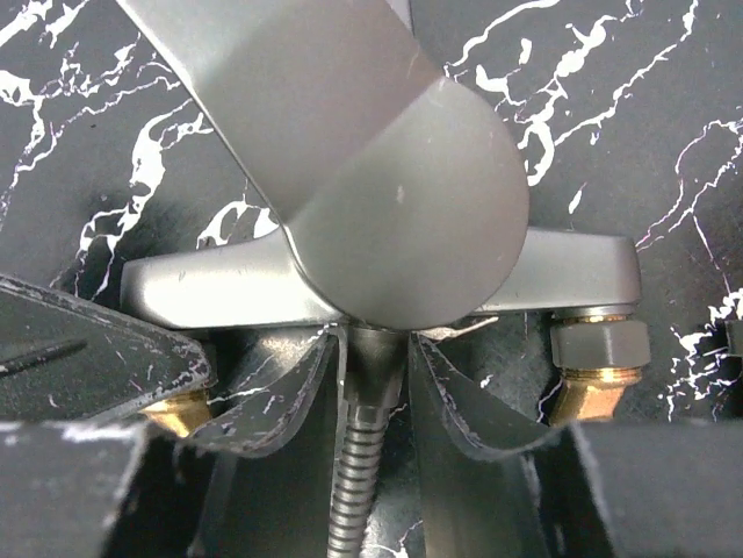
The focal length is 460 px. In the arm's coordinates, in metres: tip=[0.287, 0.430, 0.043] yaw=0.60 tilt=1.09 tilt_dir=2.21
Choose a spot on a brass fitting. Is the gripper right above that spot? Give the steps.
Brass fitting: at (181, 413)
Spot straight below the gripper: (370, 343)
Gap right in the image ≈ -0.062 m
Gap up in the image ≈ -0.022 m
Image right, in the arm's axes = (cos(yaw), sin(yaw)) = (cos(0.60), sin(0.60)) = (0.825, 0.565)
Image up, in the arm's axes = (-sin(yaw), cos(yaw)) = (-0.565, 0.825)
Move = gap right · image right + gap up · image up = -0.062 · (0.825, 0.565) + (-0.022) · (-0.565, 0.825) = (-0.039, -0.053) m
New position = tip + move = (0.287, 0.430) + (-0.039, -0.053) = (0.248, 0.377) m
Length of the move = √((-0.039)² + (-0.053)²) = 0.066 m
Lined up (within 0.02 m)? 0.066 ≥ 0.02, so no
